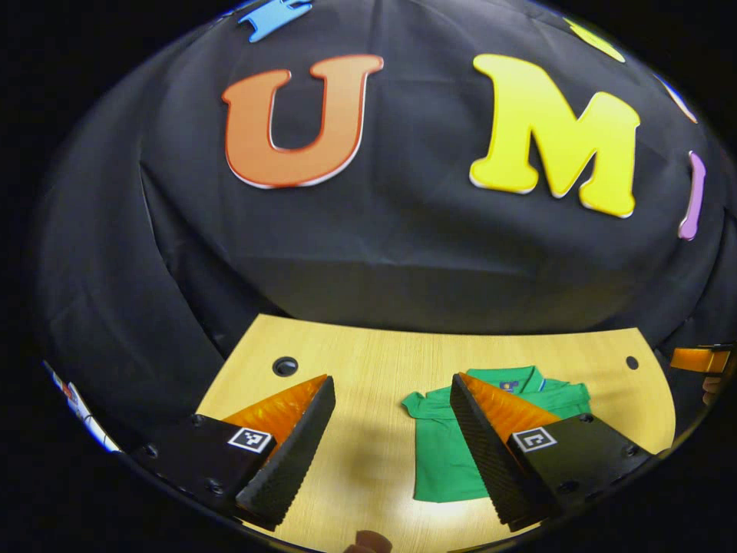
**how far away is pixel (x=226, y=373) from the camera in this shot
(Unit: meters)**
0.39 meters

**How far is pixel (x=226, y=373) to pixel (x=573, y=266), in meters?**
0.68 meters

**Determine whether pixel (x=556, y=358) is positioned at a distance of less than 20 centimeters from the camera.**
No

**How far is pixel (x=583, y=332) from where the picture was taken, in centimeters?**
40 centimeters

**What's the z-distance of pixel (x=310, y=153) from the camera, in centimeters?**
31 centimeters

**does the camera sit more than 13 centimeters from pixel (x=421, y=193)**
Yes

